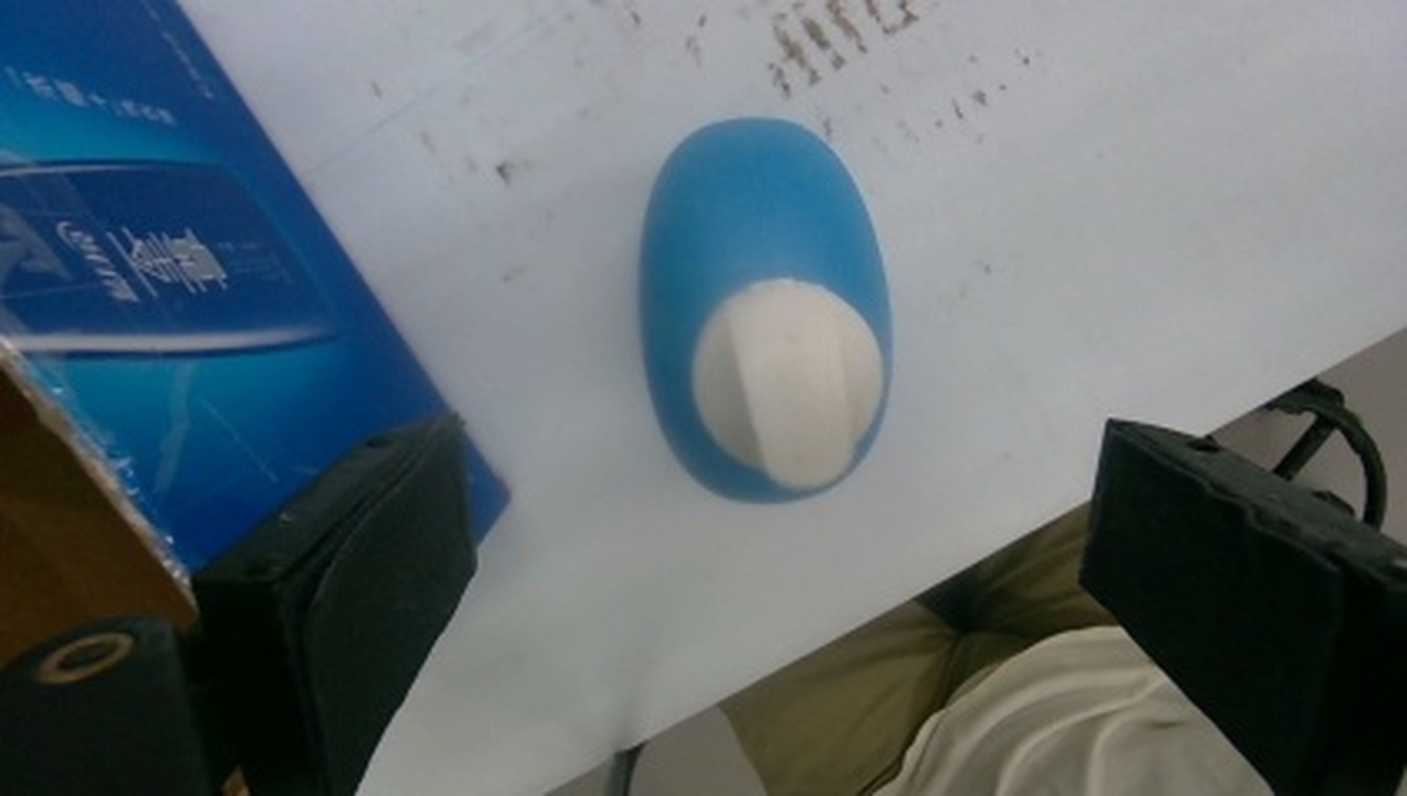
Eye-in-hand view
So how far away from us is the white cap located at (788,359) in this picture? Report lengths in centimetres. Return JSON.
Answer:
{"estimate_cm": 11.5}
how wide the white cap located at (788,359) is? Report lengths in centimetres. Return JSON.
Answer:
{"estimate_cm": 3.2}
